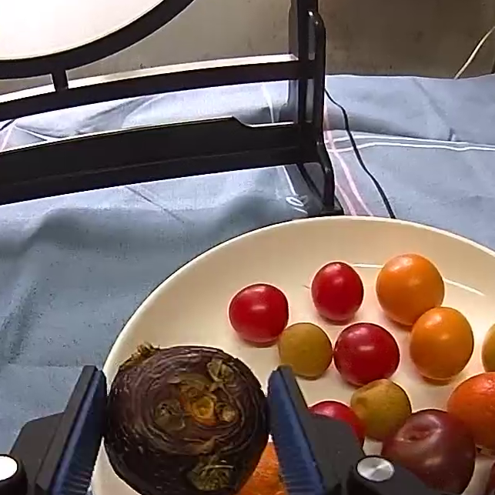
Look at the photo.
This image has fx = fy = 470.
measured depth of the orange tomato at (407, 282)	0.229 m
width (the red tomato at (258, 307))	0.030 m
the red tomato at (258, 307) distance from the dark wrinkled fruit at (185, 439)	0.137 m
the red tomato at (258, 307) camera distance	0.234 m
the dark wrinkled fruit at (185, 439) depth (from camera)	0.103 m
